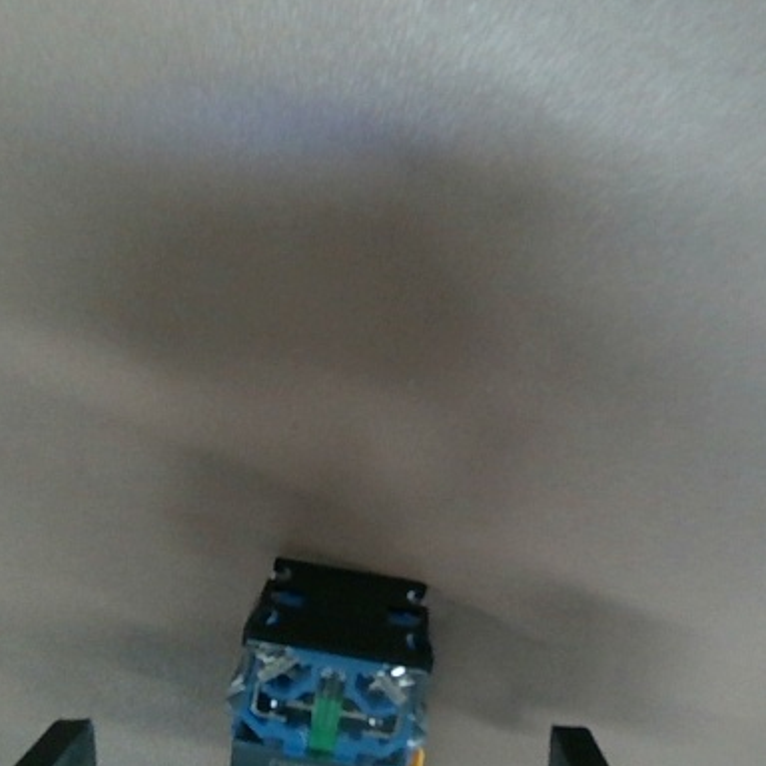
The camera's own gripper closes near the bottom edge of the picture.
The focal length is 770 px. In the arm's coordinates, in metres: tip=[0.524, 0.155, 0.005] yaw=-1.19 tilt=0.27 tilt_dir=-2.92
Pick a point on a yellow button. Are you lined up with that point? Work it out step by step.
Yellow button: pixel (320, 749)
Where the gripper would land: (329, 742)
Offset right in the picture ≈ 0.000 m
Offset up in the picture ≈ 0.014 m
Picture right, in the arm's axes = (cos(yaw), sin(yaw)) = (cos(-1.19), sin(-1.19)) = (0.372, -0.928)
Picture up, in the arm's axes = (-sin(yaw), cos(yaw)) = (0.928, 0.372)
Move = offset right × picture right + offset up × picture up = 0.000 × (0.372, -0.928) + 0.014 × (0.928, 0.372) = (0.013, 0.005) m
New position = tip + move = (0.524, 0.155) + (0.013, 0.005) = (0.537, 0.160) m
Length of the move = √(0.013² + 0.005²) = 0.014 m
Lined up (within 0.02 m)? 0.014 < 0.02, so yes
